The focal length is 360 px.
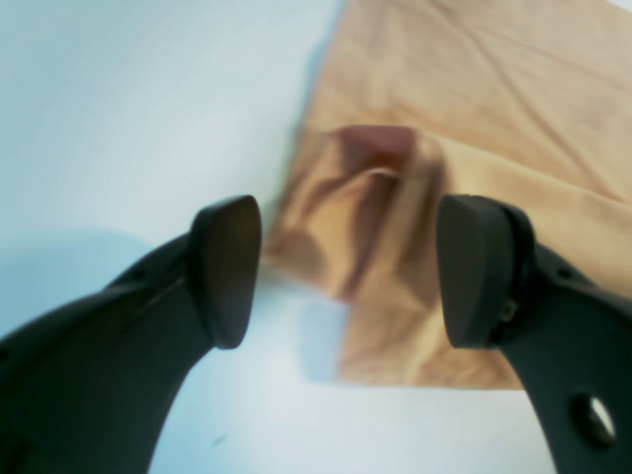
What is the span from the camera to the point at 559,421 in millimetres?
68

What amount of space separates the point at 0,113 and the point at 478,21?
0.262 meters

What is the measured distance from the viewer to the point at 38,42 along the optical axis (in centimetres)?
18.7

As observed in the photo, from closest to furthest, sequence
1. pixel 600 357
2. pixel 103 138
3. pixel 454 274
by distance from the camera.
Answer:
pixel 600 357
pixel 454 274
pixel 103 138

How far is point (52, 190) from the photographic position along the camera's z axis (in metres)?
0.163

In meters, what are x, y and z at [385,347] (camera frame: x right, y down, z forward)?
(0.030, 0.047, 0.148)

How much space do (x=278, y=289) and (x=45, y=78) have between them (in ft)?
0.486

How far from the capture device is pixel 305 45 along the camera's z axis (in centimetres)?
20.2

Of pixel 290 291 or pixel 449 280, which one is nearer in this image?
pixel 449 280

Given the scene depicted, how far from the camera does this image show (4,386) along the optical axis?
0.053m

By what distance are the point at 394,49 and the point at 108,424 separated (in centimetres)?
21.7

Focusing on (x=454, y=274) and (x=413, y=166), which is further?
(x=413, y=166)

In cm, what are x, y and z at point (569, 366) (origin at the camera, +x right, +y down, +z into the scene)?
(5.0, 2.6, 6.5)

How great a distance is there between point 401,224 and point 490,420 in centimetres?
9.2

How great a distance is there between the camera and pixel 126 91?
0.183 meters

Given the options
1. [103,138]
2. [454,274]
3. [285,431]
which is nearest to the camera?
[454,274]

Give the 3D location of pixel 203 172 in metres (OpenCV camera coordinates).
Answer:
(-0.050, -0.029, 0.171)

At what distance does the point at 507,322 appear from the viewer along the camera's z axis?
0.263 feet

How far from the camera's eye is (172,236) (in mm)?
160

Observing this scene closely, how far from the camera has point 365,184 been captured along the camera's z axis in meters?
0.171

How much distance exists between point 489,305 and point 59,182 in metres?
0.175
